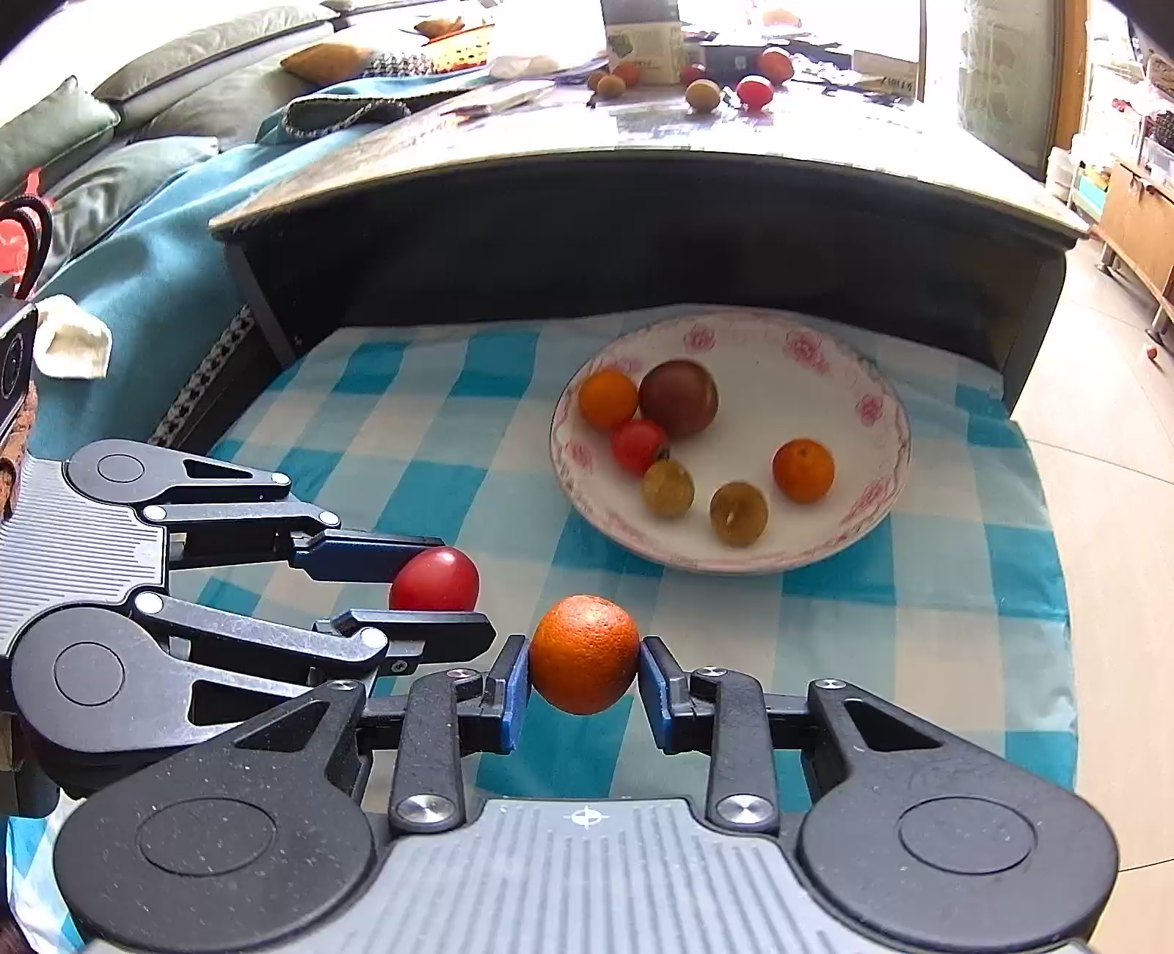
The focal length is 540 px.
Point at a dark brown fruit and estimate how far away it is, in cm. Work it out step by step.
Position in the image: (679, 392)
Edge pixels: (639, 398), (717, 398)
Size in pixels = 717 - 639 = 78 px
Actual size ~ 4.1 cm
Depth = focal length * actual size / size in pixels = 540 * 4.1 / 78 = 28.4 cm
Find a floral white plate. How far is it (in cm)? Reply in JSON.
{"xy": [784, 379], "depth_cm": 29.7}
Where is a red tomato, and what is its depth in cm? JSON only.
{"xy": [442, 581], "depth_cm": 17.2}
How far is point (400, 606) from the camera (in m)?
0.171
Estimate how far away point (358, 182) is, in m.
0.290
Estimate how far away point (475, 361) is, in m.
0.368
